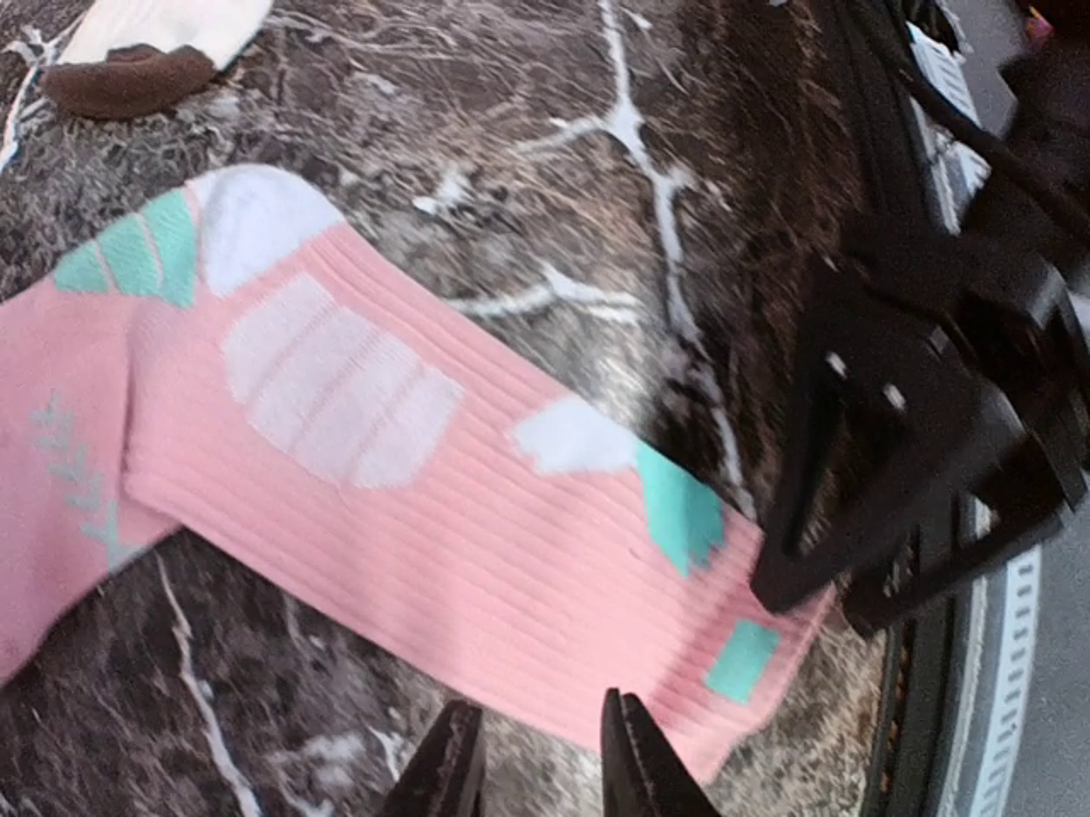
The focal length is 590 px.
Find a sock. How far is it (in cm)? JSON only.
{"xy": [324, 421], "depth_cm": 13.8}
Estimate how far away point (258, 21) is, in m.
0.15
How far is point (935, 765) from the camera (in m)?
0.18
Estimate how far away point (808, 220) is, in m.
0.20
